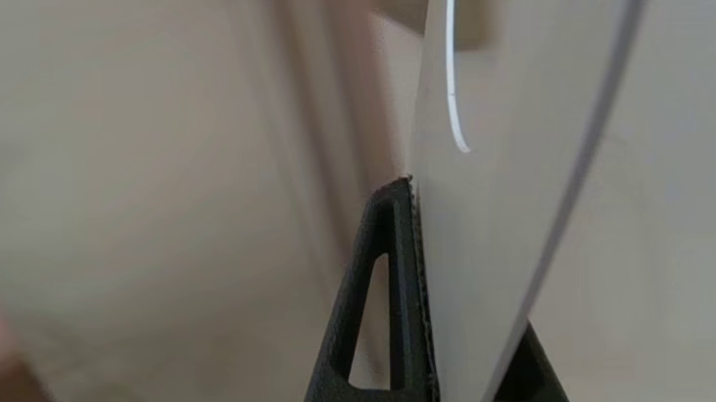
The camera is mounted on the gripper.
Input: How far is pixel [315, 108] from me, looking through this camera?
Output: 77.8 centimeters.
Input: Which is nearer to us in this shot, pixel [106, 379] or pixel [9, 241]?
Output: Pixel [9, 241].
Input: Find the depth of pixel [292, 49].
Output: 73.2 centimeters.
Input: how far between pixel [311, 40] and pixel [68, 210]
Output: 33.0 centimeters.
